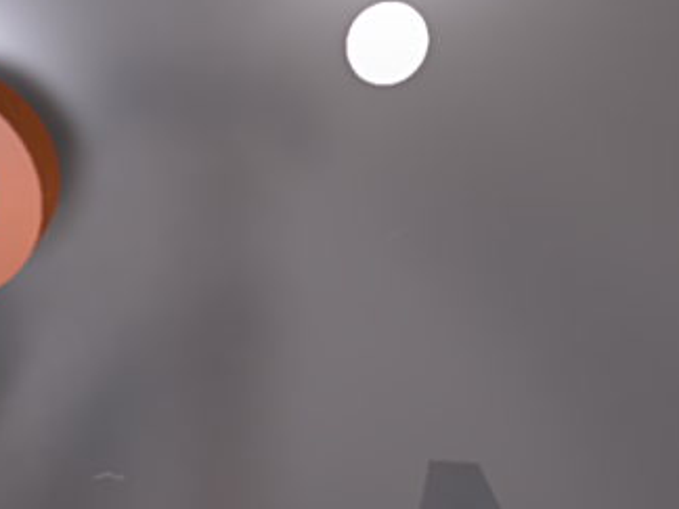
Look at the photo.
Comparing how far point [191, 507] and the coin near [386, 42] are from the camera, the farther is point [191, 507].
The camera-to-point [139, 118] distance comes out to 17 centimetres.
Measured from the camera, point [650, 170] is 20 centimetres away.
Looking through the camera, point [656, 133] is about 19 centimetres away.
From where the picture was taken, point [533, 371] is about 22 centimetres away.
